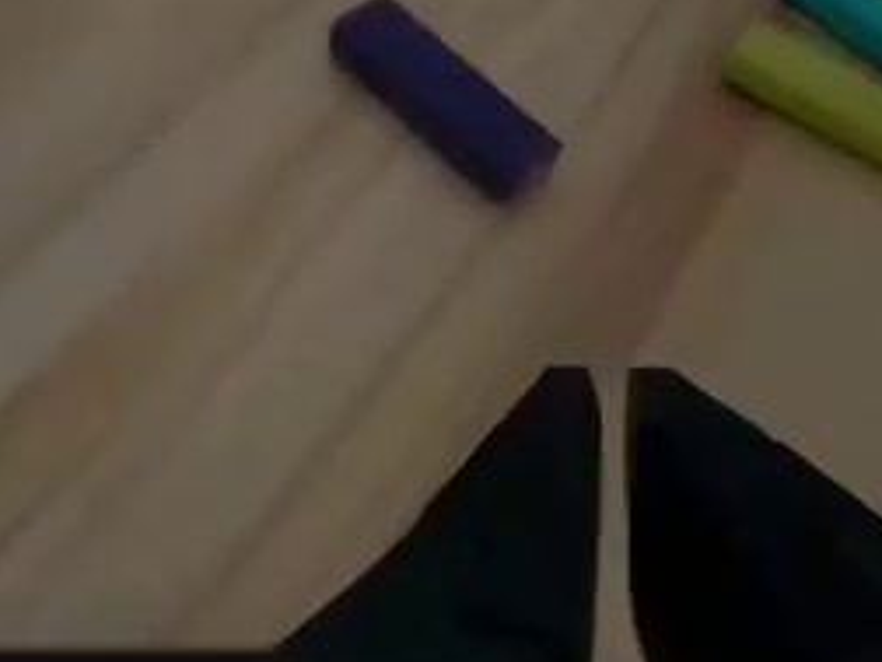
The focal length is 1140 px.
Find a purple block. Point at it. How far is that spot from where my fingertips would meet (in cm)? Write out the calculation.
Where the fingertips would meet: at (609, 422), depth: about 11.0 cm
Purple block: at (442, 99), depth: about 33.0 cm
Forward = object depth - fingertip depth = 33.0 - 11.0 = 22.0 cm
Right of the fingertips: about -2.8 cm
Down from the fingertips: about -5.5 cm
Straight-line distance = sqrt(forward^2 + right^2 + down^2) = sqrt(22.0^2 + (-2.8)^2 + (-5.5)^2) = 22.8 cm
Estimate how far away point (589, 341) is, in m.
0.306
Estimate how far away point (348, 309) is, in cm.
29.4
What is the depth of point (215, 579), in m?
0.244
